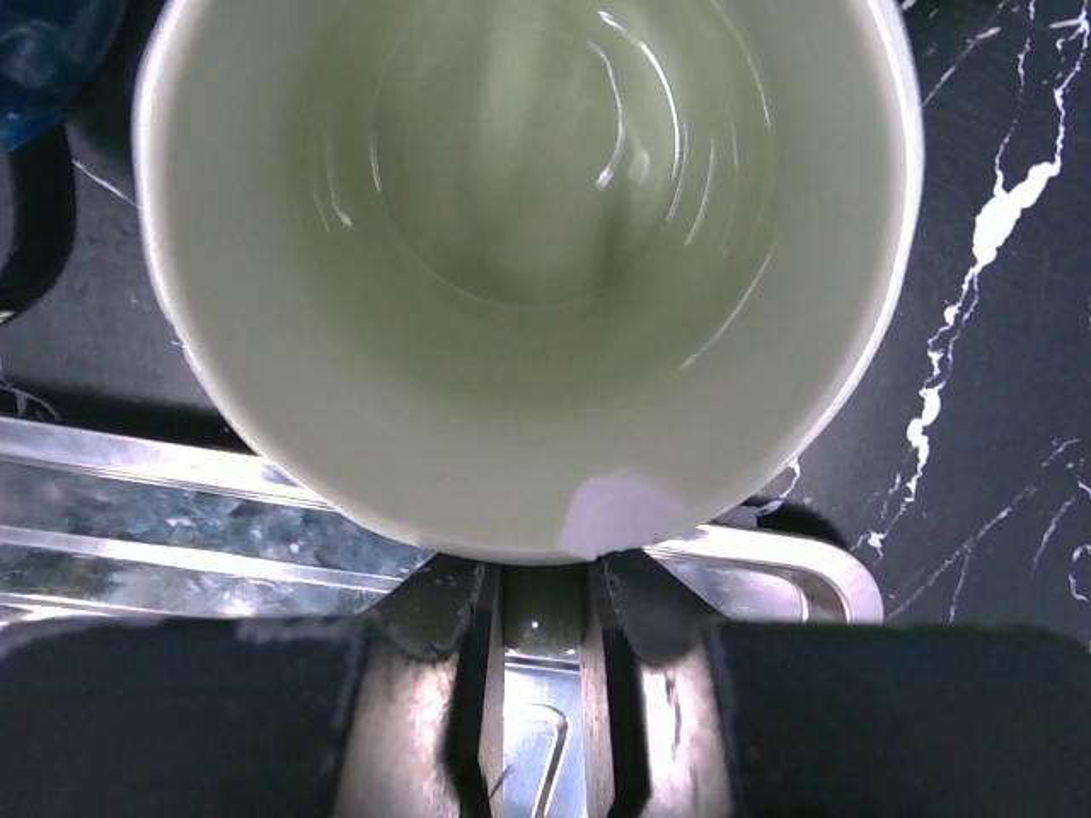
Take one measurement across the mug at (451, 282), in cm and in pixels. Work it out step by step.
Actual size ≈ 8.9 cm
Opposite edges: (154, 282), (899, 282)
Size in the image = 899 - 154 = 745 px
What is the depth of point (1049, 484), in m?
0.200
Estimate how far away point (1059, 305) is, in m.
0.178
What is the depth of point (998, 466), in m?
0.197
